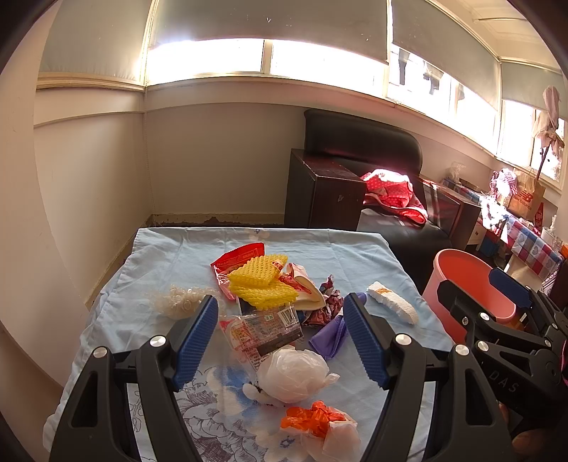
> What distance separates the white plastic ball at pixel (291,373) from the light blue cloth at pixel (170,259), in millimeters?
Roughly 292mm.
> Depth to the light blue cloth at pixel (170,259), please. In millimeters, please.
Maybe 352mm.
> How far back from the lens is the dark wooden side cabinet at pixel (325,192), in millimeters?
Looks like 690mm.
